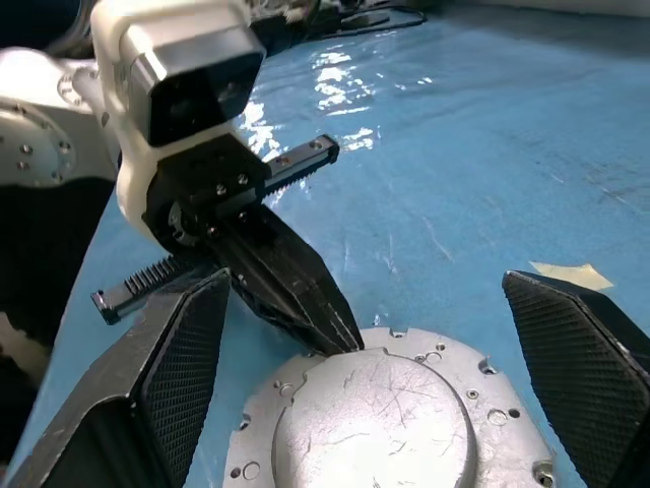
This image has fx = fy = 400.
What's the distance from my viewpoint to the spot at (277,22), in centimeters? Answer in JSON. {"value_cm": 14.0}
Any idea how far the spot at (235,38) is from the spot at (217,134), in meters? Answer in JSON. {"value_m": 0.049}
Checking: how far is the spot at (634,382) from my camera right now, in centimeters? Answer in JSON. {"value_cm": 6.2}
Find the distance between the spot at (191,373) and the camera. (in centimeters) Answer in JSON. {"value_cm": 7.5}
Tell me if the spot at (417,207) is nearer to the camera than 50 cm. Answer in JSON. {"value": true}
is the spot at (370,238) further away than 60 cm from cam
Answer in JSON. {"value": false}
